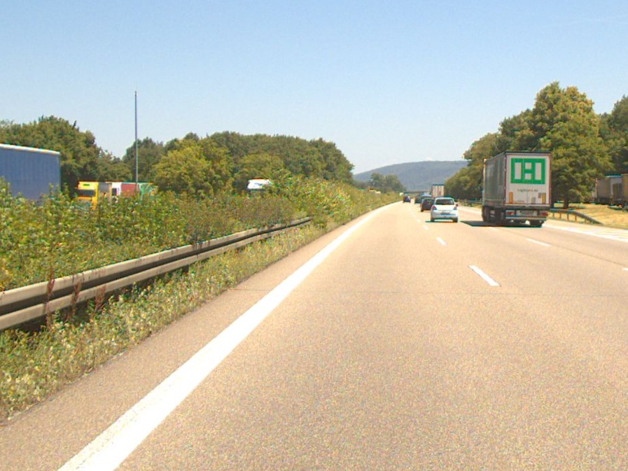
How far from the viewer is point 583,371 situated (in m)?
9.93

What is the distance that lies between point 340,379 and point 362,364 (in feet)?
3.55

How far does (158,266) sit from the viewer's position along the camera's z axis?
15774 millimetres

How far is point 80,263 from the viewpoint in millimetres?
11689

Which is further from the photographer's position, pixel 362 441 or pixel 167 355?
pixel 167 355

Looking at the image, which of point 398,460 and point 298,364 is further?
point 298,364

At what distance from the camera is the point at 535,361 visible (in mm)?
10540

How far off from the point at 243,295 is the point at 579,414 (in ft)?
32.2

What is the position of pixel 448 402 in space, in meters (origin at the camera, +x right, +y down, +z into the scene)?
(1.00, 1.18, 8.44)

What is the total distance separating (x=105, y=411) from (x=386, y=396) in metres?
2.09

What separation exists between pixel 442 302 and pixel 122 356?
21.3 feet

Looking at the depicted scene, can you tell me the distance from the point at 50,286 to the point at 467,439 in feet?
15.5

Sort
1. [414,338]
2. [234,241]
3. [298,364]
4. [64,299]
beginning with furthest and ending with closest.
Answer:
[234,241] → [414,338] → [64,299] → [298,364]

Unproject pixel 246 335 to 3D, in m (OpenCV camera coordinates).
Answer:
(-0.73, 1.04, 12.51)

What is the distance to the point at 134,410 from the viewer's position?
8.14m

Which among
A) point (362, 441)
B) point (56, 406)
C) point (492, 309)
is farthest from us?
point (492, 309)

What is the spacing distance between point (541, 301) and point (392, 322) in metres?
3.67

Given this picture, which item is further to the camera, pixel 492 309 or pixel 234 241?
pixel 234 241

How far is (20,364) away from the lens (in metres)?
9.47

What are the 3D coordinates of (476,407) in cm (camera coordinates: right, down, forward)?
(119, 120, 827)

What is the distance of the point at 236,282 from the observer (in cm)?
1917

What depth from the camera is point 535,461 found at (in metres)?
6.54

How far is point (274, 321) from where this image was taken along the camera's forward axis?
1393cm
